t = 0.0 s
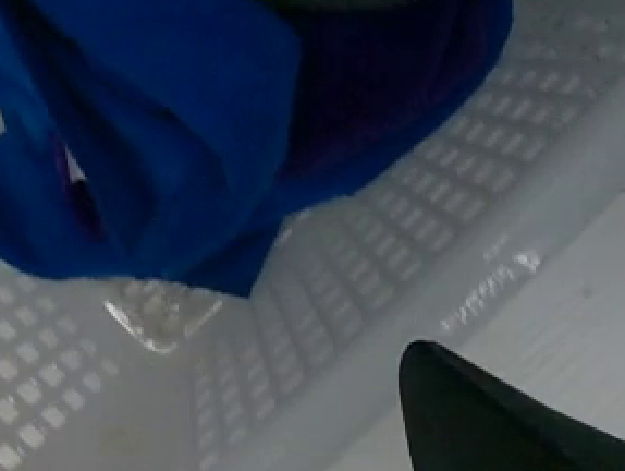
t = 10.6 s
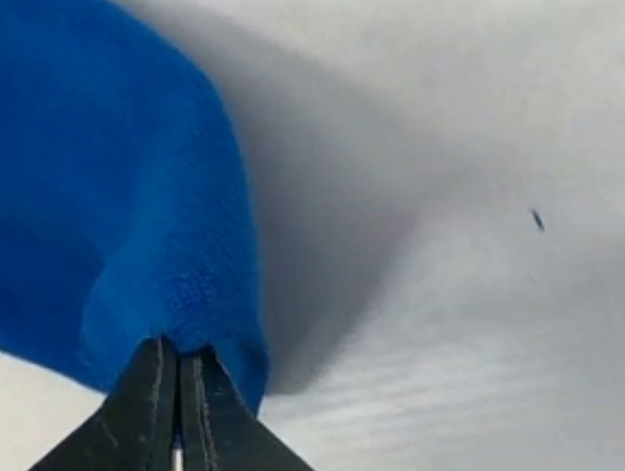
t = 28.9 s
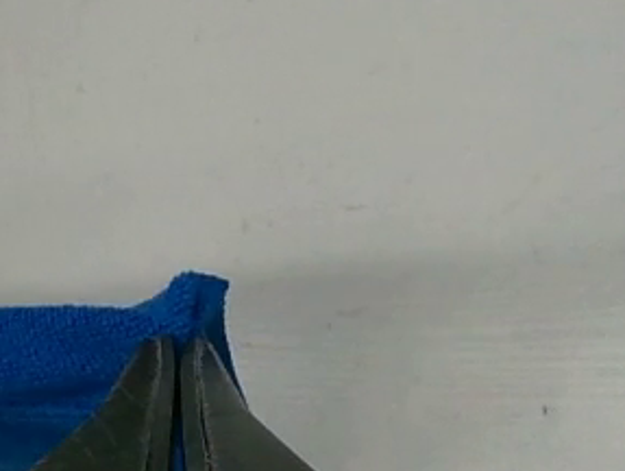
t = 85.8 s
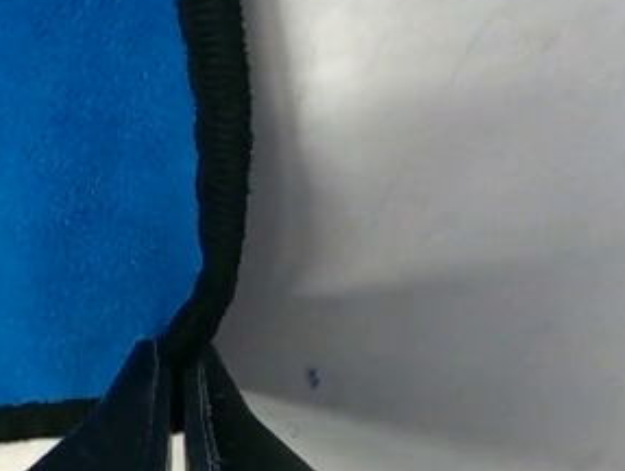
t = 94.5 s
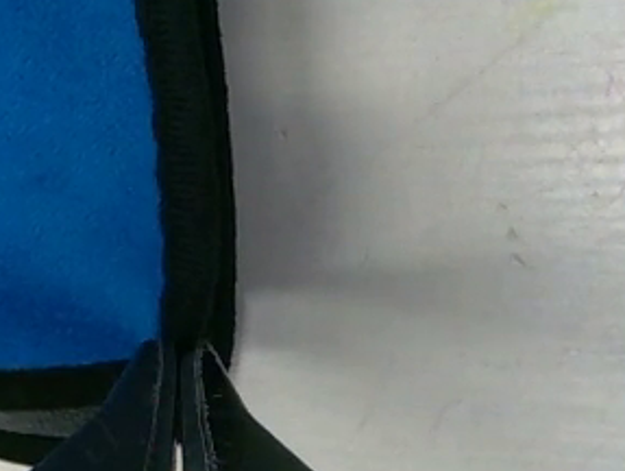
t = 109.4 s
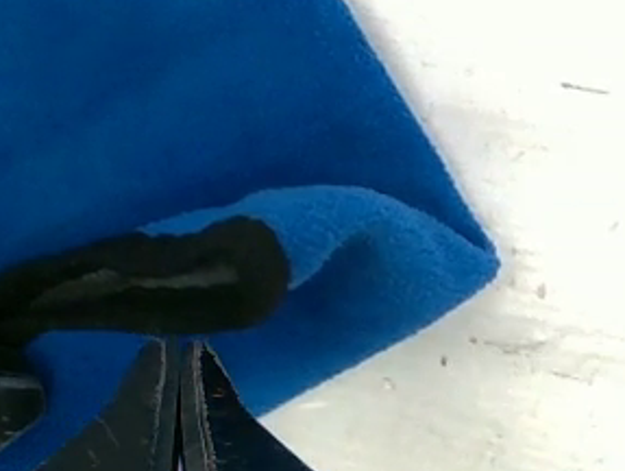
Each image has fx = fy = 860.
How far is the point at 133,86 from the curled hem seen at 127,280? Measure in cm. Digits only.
4.7
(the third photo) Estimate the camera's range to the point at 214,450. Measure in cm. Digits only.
9.4
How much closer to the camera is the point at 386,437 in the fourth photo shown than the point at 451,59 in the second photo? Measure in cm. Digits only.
4.9
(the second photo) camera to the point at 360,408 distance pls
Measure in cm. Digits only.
22.2
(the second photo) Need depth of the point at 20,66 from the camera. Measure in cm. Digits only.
20.8
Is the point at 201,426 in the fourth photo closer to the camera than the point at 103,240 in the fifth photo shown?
Yes
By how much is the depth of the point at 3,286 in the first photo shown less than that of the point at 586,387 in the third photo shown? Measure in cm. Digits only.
14.9
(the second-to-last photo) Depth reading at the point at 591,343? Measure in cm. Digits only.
16.6
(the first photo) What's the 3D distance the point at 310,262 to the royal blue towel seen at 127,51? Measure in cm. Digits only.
10.3
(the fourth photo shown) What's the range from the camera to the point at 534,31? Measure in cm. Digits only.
11.1
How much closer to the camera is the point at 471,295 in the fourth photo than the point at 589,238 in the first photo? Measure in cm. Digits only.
18.2
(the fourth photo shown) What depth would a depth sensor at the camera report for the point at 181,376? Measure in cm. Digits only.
13.7
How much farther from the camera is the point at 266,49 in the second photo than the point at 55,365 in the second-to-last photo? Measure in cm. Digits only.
4.3
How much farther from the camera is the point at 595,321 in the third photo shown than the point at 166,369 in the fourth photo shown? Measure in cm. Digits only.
30.0
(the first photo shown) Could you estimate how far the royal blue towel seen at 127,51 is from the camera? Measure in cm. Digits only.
20.1
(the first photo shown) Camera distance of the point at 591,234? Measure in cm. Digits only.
31.2
